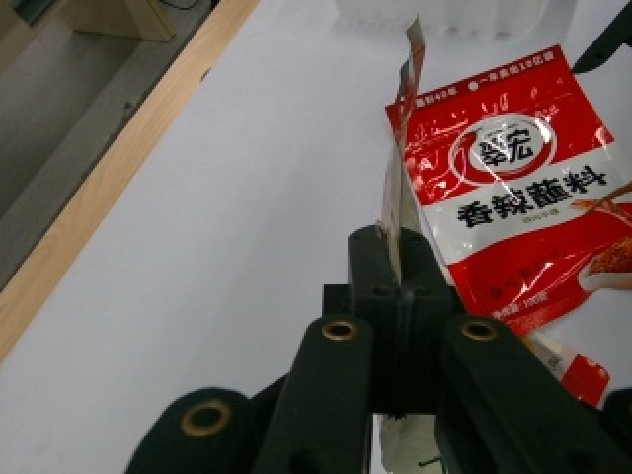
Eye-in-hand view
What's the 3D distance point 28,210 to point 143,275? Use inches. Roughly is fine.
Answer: 52 inches
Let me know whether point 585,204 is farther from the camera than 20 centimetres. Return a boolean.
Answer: true
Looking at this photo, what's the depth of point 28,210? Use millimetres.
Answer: 1446 millimetres
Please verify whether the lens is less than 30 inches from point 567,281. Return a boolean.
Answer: true
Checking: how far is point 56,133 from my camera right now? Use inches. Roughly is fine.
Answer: 63 inches
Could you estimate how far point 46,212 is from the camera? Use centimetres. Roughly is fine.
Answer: 142 centimetres
